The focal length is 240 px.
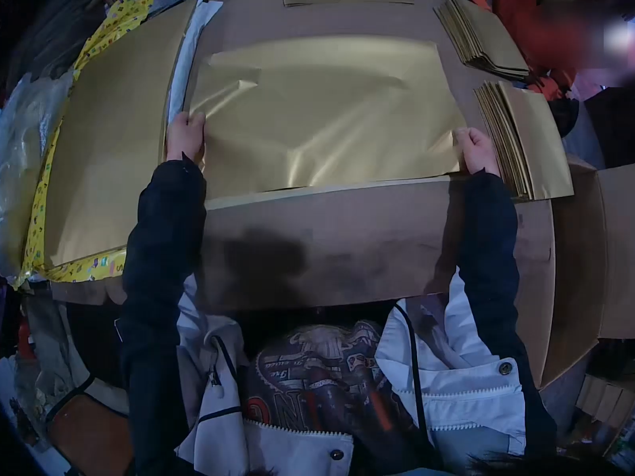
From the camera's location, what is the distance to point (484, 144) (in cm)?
30.0

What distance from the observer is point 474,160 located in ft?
1.02

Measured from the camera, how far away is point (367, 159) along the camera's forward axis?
0.37m

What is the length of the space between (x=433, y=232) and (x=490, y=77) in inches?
15.99

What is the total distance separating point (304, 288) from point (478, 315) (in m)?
0.25

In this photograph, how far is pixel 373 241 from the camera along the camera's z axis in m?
0.37

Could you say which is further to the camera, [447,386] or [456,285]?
[456,285]

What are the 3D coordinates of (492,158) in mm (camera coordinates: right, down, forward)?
(270, -126, 294)

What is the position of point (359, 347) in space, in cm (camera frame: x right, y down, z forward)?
(4.4, 11.9, 24.2)

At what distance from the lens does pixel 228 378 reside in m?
0.20

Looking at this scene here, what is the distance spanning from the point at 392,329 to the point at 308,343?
103 millimetres

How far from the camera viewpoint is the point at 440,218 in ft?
1.20

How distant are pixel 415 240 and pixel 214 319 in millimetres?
357

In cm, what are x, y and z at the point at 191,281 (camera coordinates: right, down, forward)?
(-16.0, 5.5, 27.6)

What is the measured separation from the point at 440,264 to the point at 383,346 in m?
0.20

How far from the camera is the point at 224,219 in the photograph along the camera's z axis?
37.2cm

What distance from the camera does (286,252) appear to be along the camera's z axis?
37.3cm

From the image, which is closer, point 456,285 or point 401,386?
point 401,386

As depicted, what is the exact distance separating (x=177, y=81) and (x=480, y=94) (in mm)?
624

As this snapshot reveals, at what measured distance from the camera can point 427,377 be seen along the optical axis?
0.610 feet
